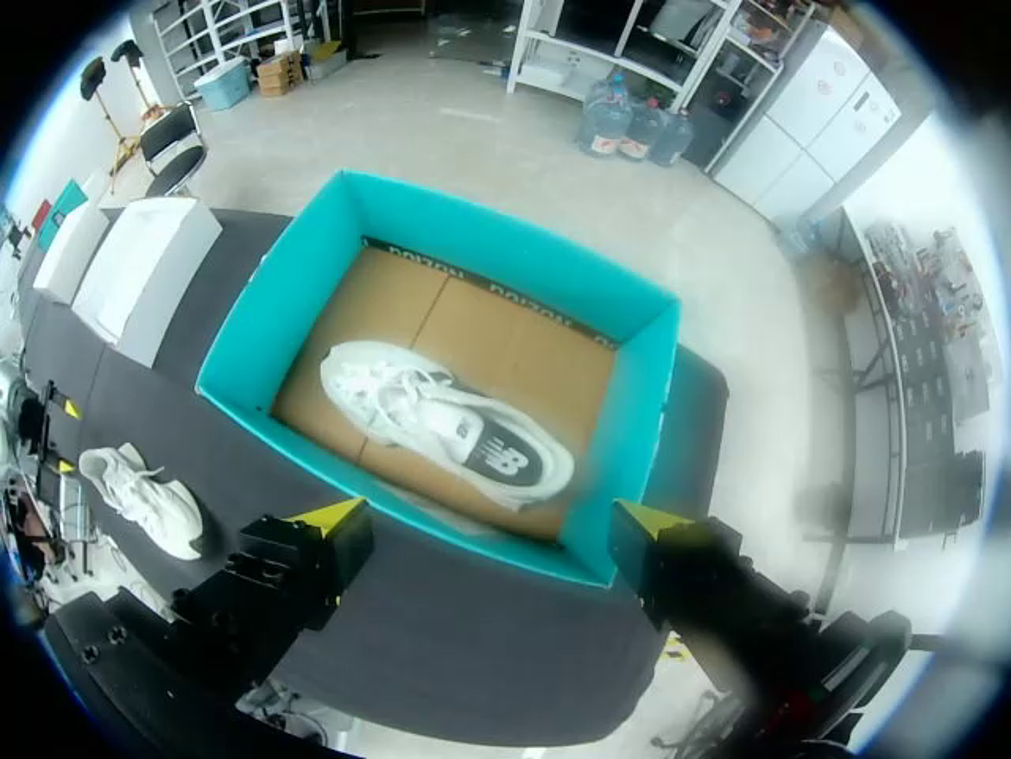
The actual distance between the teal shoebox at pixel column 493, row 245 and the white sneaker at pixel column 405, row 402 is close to 19.4 cm.
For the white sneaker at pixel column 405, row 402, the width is 7.5 cm.
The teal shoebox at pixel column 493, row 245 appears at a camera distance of 34.9 cm.
